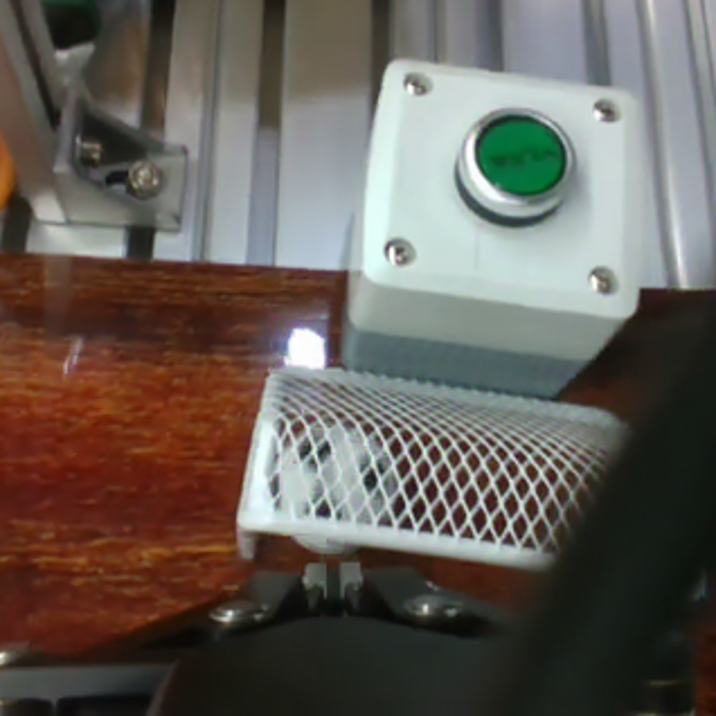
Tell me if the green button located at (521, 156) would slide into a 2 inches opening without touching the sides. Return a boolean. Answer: true
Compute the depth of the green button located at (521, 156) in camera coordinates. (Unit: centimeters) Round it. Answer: 26 centimeters
